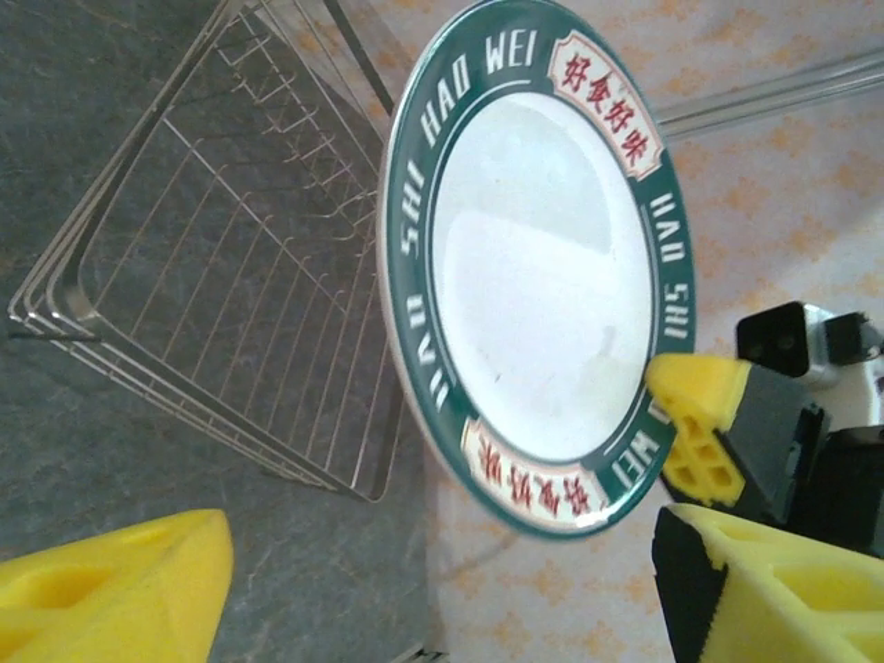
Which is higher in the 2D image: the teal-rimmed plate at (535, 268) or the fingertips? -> The teal-rimmed plate at (535, 268) is higher in the 2D image.
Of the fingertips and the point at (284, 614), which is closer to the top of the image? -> The fingertips are nearer the top of the image than the point at (284, 614).
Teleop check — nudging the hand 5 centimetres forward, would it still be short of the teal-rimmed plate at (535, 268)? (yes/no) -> yes
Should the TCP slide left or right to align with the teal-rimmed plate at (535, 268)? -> Right, I think.
